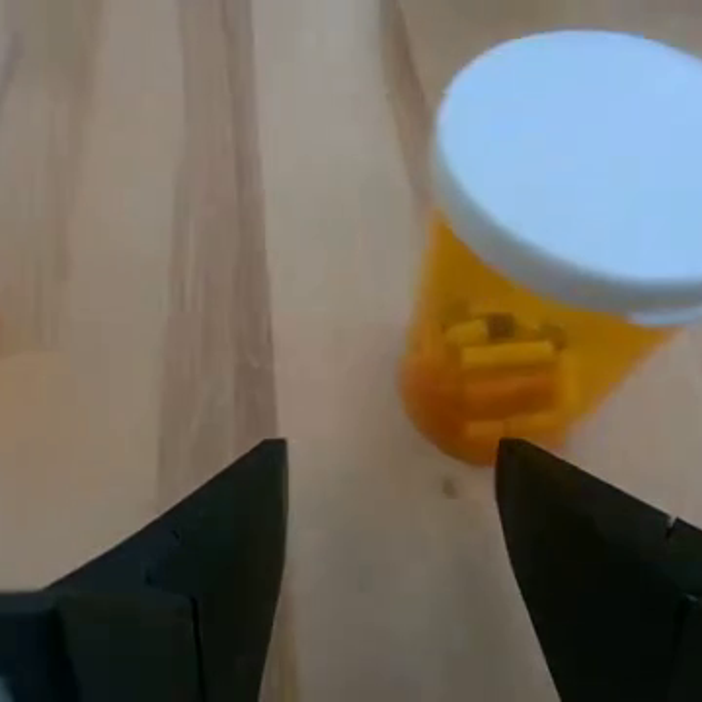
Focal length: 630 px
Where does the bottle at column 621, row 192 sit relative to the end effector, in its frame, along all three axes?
2.4 cm to the right, 4.7 cm up, 1.9 cm back
